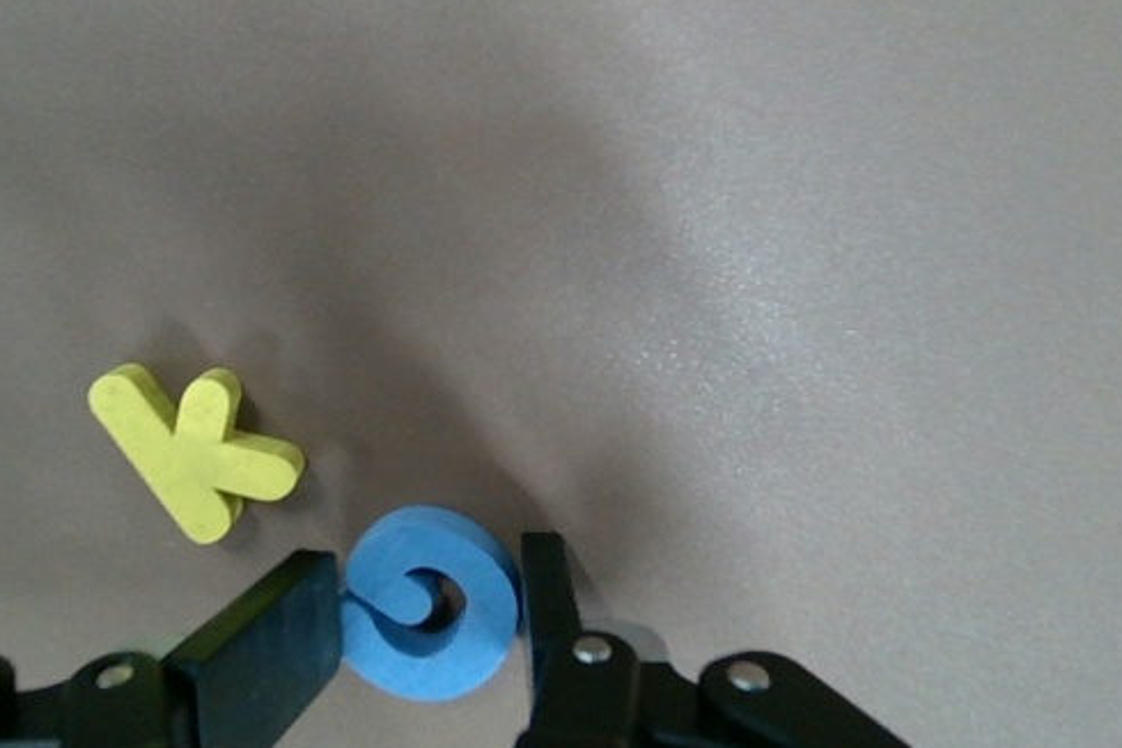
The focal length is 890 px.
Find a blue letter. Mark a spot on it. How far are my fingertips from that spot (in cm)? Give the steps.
Where the fingertips would meet: pixel (422, 593), depth ≈ 16.4 cm
Blue letter: pixel (427, 609), depth ≈ 14.9 cm
Forward = object depth − fingertip depth = 14.9 − 16.4 = -1.5 cm
Right of the fingertips ≈ 0.2 cm
Down from the fingertips ≈ -0.3 cm
Distance = √(forward² + right² + down²) = √((-1.5)² + 0.2² + (-0.3)²) = 1.5 cm
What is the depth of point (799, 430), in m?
0.153
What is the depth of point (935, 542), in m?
0.155
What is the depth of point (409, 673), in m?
0.146
